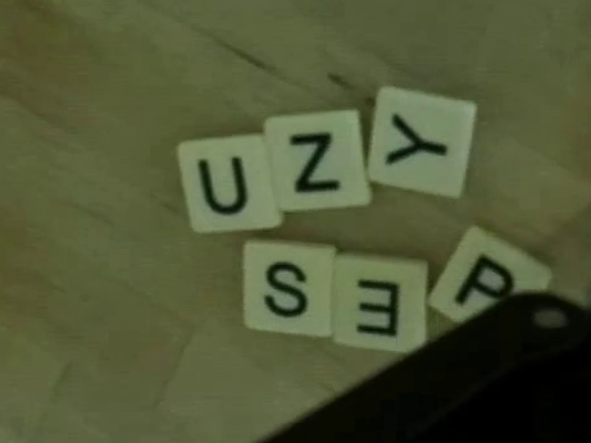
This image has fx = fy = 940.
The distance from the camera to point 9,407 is 231 mm.
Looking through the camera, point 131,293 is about 212 mm away.
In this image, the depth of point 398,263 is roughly 185 mm.
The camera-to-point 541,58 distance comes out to 168 mm.
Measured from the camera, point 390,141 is 178 mm away.
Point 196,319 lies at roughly 208 mm from the camera.
